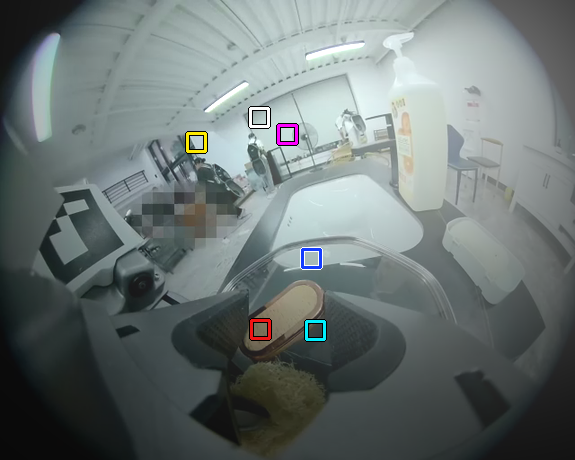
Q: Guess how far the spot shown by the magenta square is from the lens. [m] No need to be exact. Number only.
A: 3.8
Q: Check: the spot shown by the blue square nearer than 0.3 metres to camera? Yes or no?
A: Yes.
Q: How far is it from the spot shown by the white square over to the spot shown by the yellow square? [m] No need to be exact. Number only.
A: 2.3
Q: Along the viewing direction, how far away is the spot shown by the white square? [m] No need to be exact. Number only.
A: 3.6
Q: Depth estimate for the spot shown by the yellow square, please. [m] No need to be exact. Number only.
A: 3.6
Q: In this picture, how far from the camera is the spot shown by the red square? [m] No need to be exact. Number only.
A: 0.1
